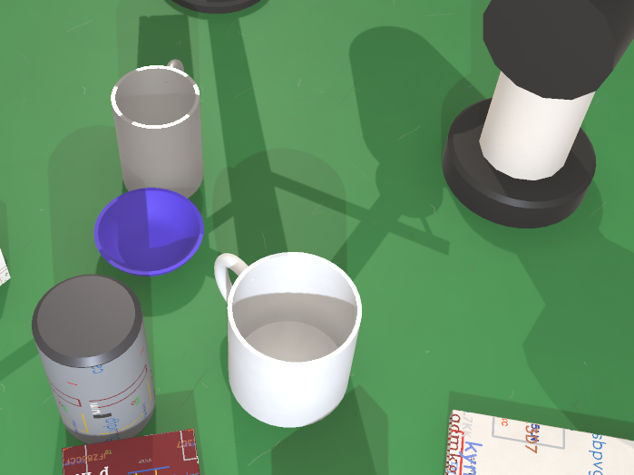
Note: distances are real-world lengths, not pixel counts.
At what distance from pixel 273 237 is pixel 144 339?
0.20 m

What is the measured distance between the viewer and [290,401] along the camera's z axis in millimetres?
632

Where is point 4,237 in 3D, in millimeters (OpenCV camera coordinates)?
(-247, 0, 745)

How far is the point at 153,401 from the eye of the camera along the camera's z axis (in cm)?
65.5

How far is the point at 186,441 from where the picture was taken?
624mm

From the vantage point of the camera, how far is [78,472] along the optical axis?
60.6 cm

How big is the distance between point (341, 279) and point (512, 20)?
0.697 feet

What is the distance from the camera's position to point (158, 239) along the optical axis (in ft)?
2.46

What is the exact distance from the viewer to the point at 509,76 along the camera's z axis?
26.79 inches

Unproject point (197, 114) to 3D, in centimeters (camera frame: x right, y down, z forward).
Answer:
(-9.2, -9.4, 72.2)

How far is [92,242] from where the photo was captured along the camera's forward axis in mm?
748

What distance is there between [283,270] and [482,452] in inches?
7.34

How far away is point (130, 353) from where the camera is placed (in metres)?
0.57

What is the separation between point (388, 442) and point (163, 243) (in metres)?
0.24

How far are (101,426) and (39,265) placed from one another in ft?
0.56

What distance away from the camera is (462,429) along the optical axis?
65.8 cm

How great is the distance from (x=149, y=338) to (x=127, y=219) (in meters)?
0.11

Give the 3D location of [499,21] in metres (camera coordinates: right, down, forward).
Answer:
(0.126, -0.149, 0.652)
